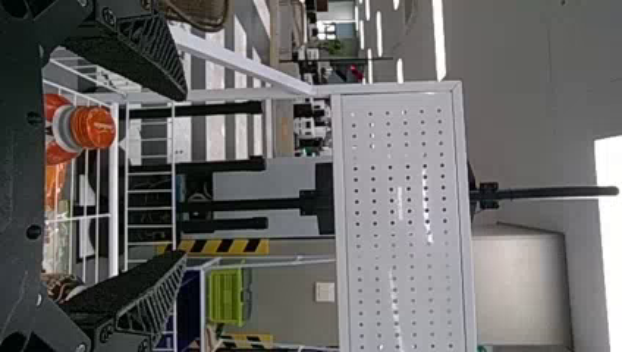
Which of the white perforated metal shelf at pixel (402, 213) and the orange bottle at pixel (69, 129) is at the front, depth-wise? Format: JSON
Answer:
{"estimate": "orange bottle"}
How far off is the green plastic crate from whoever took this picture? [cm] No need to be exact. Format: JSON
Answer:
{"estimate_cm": 179}
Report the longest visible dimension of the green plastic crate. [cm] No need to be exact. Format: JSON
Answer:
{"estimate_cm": 29}
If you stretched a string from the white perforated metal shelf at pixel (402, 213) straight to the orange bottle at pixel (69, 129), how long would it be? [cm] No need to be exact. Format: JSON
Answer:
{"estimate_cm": 40}
